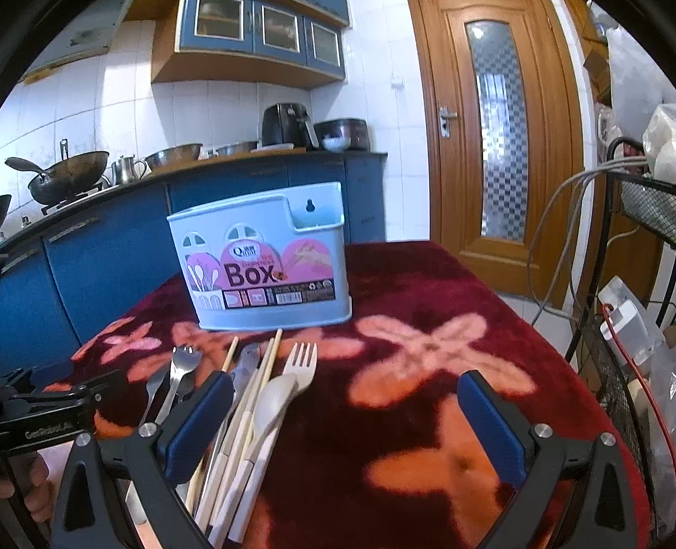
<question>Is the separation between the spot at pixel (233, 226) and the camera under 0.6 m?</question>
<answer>Yes</answer>
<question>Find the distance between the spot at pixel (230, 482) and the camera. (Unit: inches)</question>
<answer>4.4 in</answer>
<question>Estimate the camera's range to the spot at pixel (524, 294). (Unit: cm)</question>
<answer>127.9 cm</answer>
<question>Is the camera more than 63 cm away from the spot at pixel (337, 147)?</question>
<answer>Yes</answer>
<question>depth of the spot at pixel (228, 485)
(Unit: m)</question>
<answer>0.109 m</answer>
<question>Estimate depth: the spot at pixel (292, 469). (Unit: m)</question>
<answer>0.124 m</answer>
